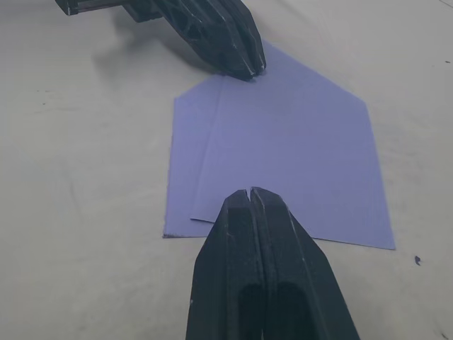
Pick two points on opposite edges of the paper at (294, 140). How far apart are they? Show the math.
Real size ≈ 8.0 cm
Edges: (212, 128), (376, 153)
Apparent size = √((376 - 212)² + (153 - 128)²) = 166 px
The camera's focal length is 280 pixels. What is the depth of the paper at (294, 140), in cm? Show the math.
Depth = focal length · real size / apparent size = 280 · 8.0 / 166 = 13.5 cm
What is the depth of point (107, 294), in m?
0.086
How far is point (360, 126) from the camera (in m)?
0.143
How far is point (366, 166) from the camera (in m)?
0.128
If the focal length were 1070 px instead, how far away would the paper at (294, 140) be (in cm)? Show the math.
Depth = focal length · real size / apparent size = 1070 · 8.0 / 166 = 51.6 cm
